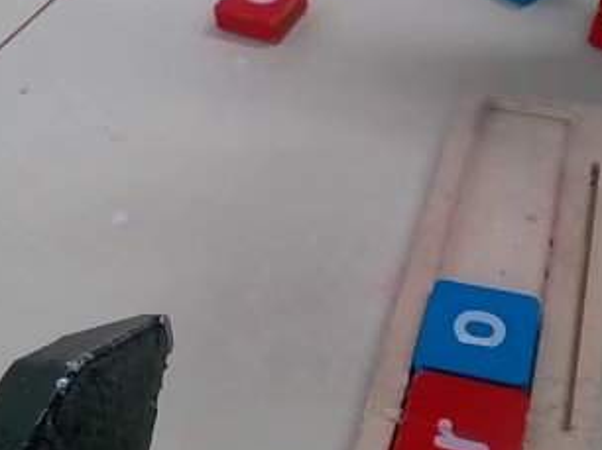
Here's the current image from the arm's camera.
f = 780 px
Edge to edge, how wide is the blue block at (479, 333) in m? 0.030 m
